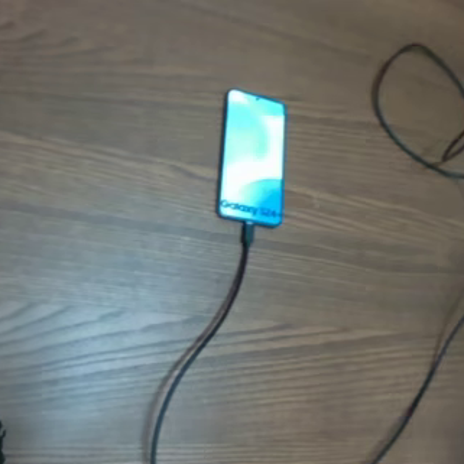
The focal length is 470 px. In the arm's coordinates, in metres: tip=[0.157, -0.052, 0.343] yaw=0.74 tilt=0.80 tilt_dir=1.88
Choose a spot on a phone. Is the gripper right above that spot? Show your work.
Phone: at (250, 201)
Going straight down, the gripper lands at: (66, 392)
Error right in the image ~ 0.174 m
Error up in the image ~ 0.201 m
Image right, in the arm's axes = (cos(yaw), sin(yaw)) = (cos(0.74), sin(0.74)) = (0.738, 0.674)
Image up, in the arm's axes = (-sin(yaw), cos(yaw)) = (-0.674, 0.738)
Move = error right * image right + error up * image up = 0.174 * (0.738, 0.674) + 0.201 * (-0.674, 0.738) = (-0.007, 0.266) m
Target = tip + move = (0.157, -0.052) + (-0.007, 0.266) = (0.150, 0.214) m
Distance to move = sqrt((-0.007)**2 + 0.266**2) = 0.266 m
Lined up (within 0.02 m)? 0.266 >= 0.02, so no
